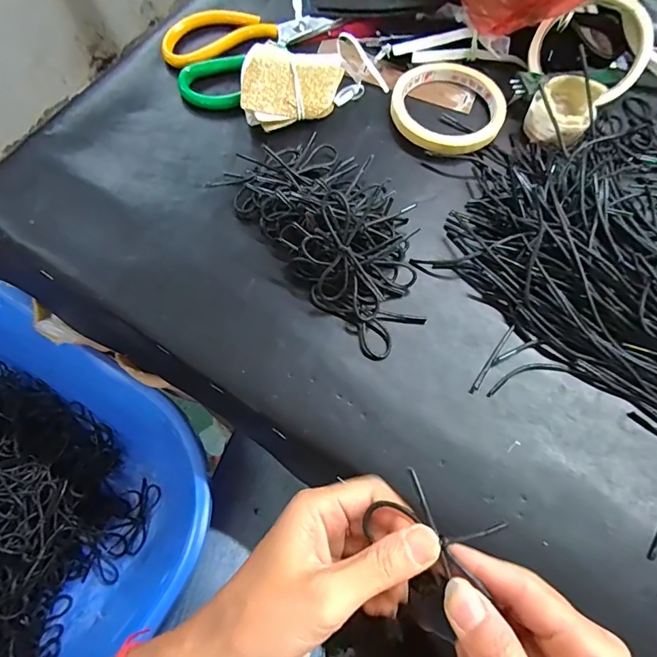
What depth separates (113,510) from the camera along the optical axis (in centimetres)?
51.0

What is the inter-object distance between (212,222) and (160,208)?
0.041 metres

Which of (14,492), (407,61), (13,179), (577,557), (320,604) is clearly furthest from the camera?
(14,492)

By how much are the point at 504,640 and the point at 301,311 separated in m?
0.216

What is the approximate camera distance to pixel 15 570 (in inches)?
17.27

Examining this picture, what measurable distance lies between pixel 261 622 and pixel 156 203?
0.291 meters

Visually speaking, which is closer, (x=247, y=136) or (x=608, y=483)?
(x=608, y=483)

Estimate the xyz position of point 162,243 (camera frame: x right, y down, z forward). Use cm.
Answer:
(-12.4, -6.3, 33.4)

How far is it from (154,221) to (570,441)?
33.2 centimetres

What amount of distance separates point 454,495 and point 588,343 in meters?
0.138

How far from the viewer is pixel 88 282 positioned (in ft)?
1.052

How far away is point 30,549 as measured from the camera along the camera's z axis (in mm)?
449

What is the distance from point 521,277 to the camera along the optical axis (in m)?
0.315

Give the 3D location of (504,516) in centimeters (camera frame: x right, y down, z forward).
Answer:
(10.8, 11.5, 27.6)

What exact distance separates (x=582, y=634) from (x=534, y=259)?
0.217 metres

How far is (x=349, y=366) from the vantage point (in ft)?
1.004

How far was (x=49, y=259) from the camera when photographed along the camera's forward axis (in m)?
0.334

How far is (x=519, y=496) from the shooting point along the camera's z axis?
0.920ft

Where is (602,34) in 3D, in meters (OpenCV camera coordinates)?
(0.243, -0.261, 0.399)

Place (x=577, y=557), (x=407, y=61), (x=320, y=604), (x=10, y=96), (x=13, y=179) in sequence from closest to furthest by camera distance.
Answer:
1. (x=320, y=604)
2. (x=577, y=557)
3. (x=13, y=179)
4. (x=407, y=61)
5. (x=10, y=96)

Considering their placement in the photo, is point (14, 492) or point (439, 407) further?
point (14, 492)

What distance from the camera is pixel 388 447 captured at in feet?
0.944

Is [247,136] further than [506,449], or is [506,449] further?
[247,136]
